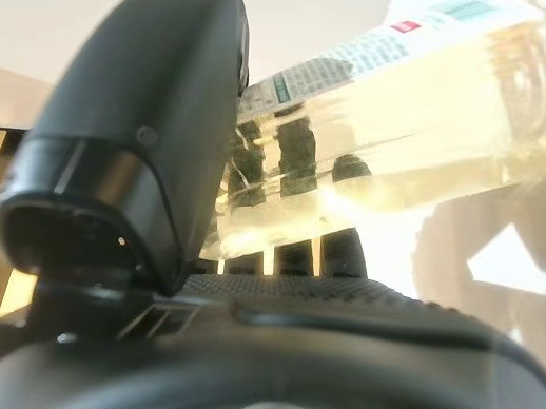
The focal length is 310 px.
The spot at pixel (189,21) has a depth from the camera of 2.5 in.
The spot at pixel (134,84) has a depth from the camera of 2.2 in.
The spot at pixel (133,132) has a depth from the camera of 2.1 in.
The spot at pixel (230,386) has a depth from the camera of 1.7 in.
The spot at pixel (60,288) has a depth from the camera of 2.1 in.
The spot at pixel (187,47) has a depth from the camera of 2.4 in.
